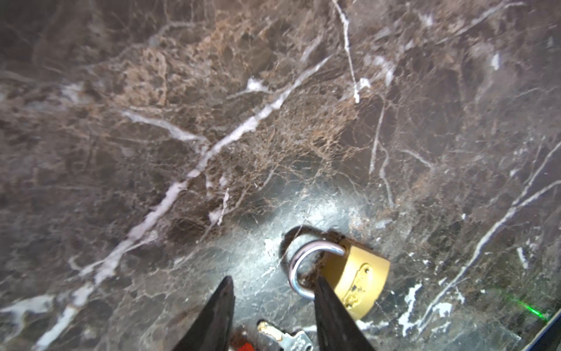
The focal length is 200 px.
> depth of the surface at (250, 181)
It's roughly 12 centimeters from the lens.
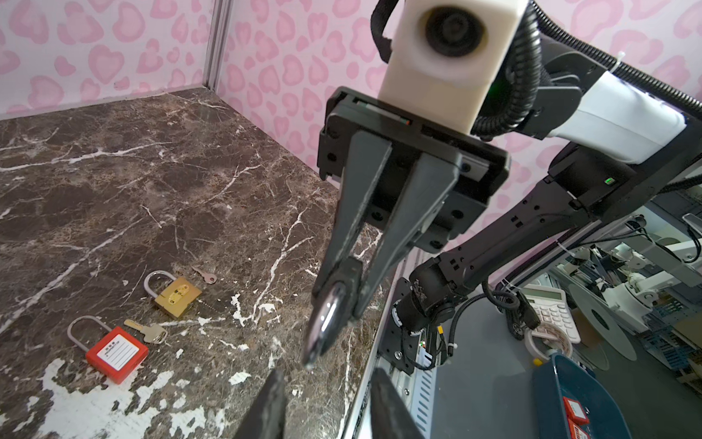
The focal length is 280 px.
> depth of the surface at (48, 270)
It's roughly 32 centimeters from the lens.
